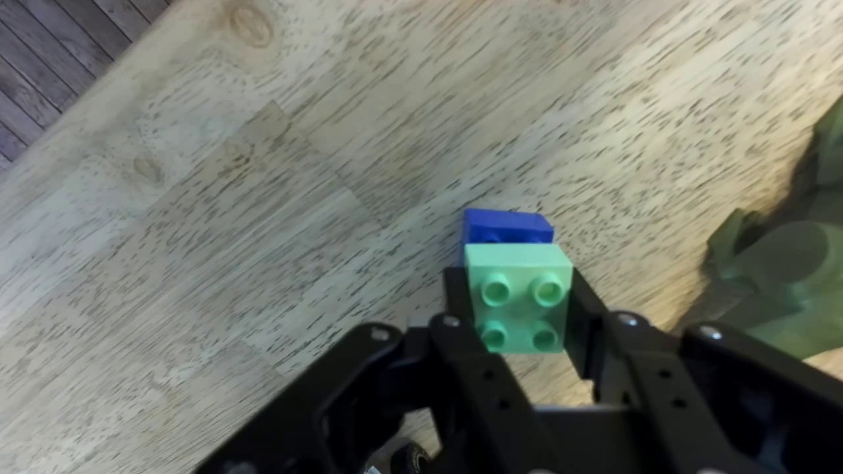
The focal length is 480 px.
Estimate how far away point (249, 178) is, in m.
0.182
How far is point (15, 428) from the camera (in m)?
0.223
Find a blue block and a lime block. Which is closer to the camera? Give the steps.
Blue block: pixel (506, 224), depth ≈ 17.3 cm
Lime block: pixel (520, 310), depth ≈ 15.2 cm
Comparison: 15.2 < 17.3
Answer: lime block
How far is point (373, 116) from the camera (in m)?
0.174
